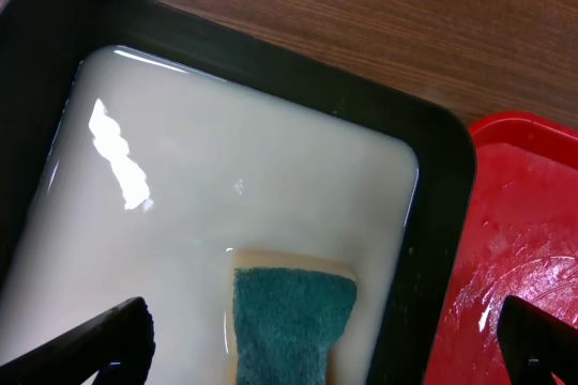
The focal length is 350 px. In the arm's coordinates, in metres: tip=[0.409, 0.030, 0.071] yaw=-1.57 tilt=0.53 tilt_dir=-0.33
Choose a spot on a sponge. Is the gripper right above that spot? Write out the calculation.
Sponge: at (293, 289)
Where the gripper would land: (300, 279)
Error right in the image ≈ -0.003 m
Error up in the image ≈ -0.004 m
Image right, in the arm's axes = (cos(yaw), sin(yaw)) = (cos(-1.57), sin(-1.57)) = (0.001, -1.000)
Image up, in the arm's axes = (-sin(yaw), cos(yaw)) = (1.000, 0.001)
Move = error right · image right + error up · image up = -0.003 · (0.001, -1.000) + (-0.004) · (1.000, 0.001) = (-0.004, 0.003) m
Goal = tip + move = (0.409, 0.030) + (-0.004, 0.003) = (0.405, 0.033) m
Distance to move = √((-0.004)² + 0.003²) = 0.005 m
Lined up (within 0.02 m)? 0.005 < 0.02, so yes
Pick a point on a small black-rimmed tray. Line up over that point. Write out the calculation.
Small black-rimmed tray: at (48, 32)
Where the gripper would land: (300, 279)
Error right in the image ≈ -0.099 m
Error up in the image ≈ 0.096 m
Image right, in the arm's axes = (cos(yaw), sin(yaw)) = (cos(-1.57), sin(-1.57)) = (0.001, -1.000)
Image up, in the arm's axes = (-sin(yaw), cos(yaw)) = (1.000, 0.001)
Move = error right · image right + error up · image up = -0.099 · (0.001, -1.000) + 0.096 · (1.000, 0.001) = (0.096, 0.099) m
Goal = tip + move = (0.409, 0.030) + (0.096, 0.099) = (0.505, 0.129) m
Distance to move = √(0.096² + 0.099²) = 0.138 m
Already lined up (within 0.02 m)? 0.138 ≥ 0.02, so no
